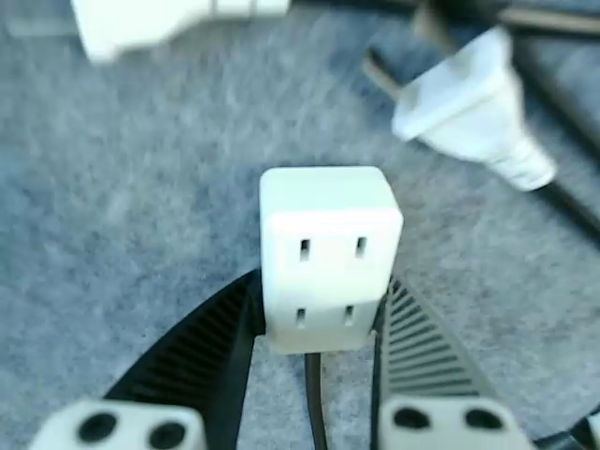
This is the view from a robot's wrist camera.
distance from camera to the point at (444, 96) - 9.5 centimetres.
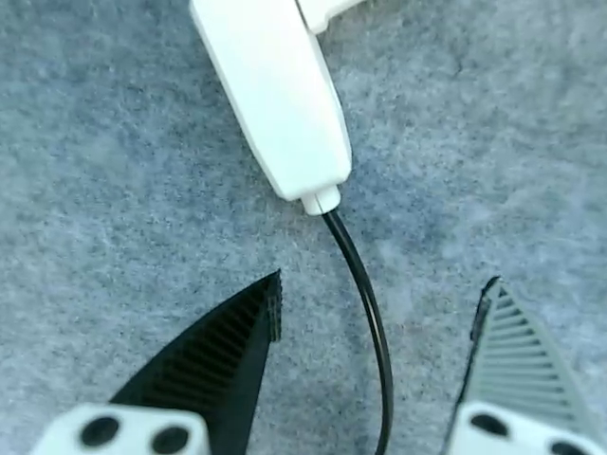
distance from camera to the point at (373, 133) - 12.0 centimetres.
